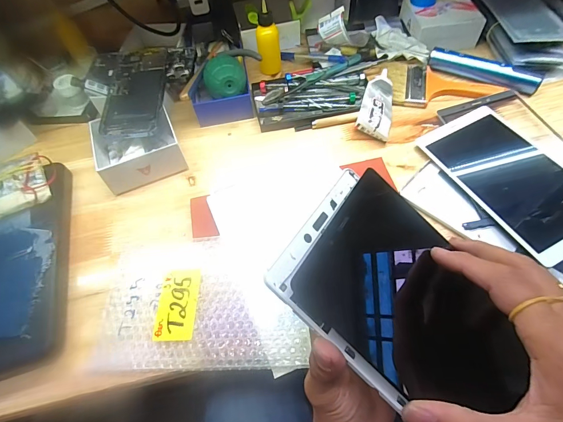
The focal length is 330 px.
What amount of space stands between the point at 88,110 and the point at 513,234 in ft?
1.92

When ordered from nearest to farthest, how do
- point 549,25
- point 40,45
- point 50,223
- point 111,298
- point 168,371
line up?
point 168,371
point 111,298
point 50,223
point 549,25
point 40,45

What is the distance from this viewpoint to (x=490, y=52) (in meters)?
0.52

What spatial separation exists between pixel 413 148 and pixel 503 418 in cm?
33.1

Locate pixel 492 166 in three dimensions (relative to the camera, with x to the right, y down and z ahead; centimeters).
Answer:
(25.5, -5.4, 39.8)

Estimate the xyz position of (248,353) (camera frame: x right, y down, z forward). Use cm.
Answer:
(-3.1, 13.0, 30.0)

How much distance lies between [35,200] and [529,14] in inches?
27.86

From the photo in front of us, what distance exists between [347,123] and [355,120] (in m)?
0.01

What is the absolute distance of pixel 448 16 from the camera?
510mm

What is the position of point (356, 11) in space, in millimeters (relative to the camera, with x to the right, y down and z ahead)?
(132, -353, 581)

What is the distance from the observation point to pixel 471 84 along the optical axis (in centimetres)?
47.9

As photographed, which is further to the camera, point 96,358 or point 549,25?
point 549,25

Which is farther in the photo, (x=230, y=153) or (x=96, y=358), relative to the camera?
(x=230, y=153)

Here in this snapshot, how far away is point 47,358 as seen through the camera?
0.32 m

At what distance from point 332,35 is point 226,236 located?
0.37 metres

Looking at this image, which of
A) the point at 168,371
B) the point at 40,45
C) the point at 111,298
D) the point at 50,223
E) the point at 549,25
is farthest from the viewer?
the point at 40,45

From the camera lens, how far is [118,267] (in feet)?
1.20

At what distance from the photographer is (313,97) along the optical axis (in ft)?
1.59

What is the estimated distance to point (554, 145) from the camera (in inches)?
16.28

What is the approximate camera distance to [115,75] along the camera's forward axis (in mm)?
468

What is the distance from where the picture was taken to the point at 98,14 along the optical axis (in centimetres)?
54.8

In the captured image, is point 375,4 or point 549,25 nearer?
point 549,25

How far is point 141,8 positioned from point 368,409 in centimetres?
64.4
